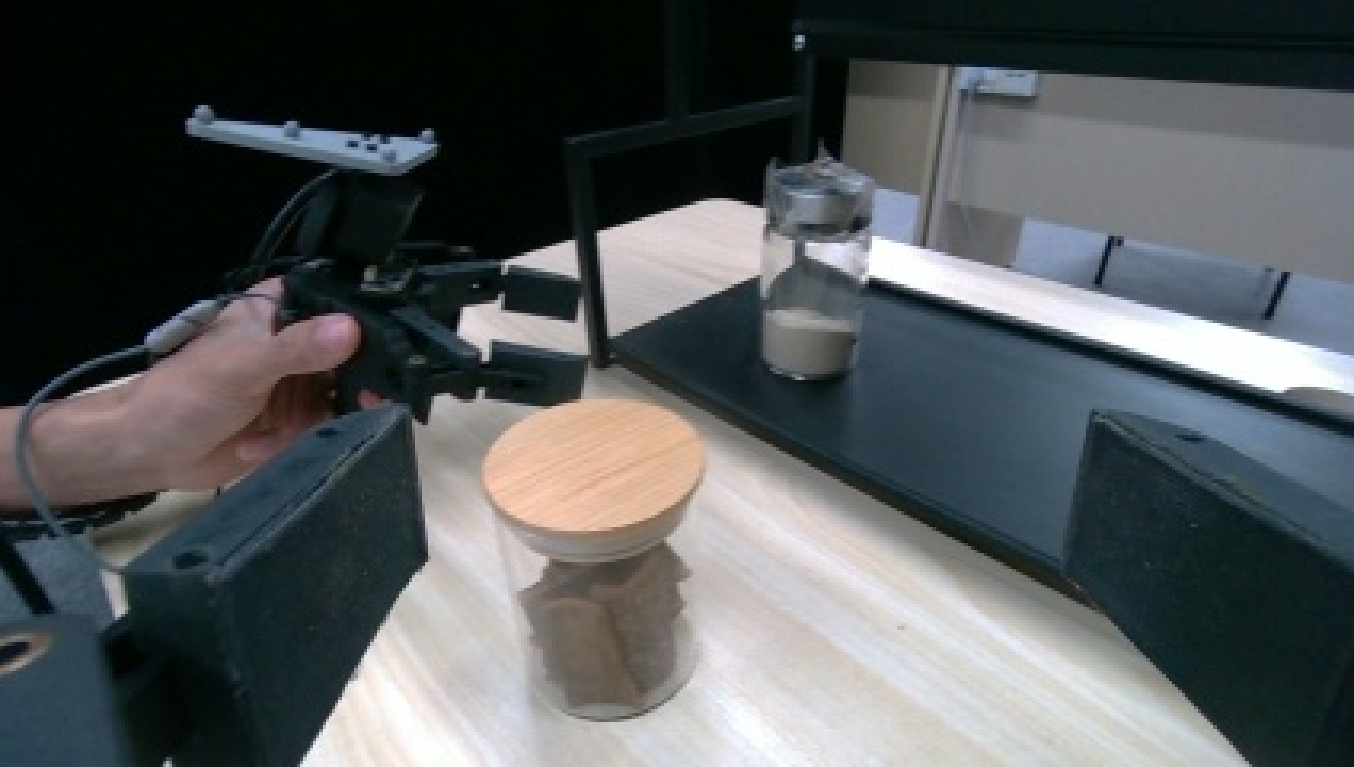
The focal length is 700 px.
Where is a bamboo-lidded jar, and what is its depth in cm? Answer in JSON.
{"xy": [595, 468], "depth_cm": 20.7}
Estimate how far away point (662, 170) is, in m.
1.28
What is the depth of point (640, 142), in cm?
40.1
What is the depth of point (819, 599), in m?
0.27
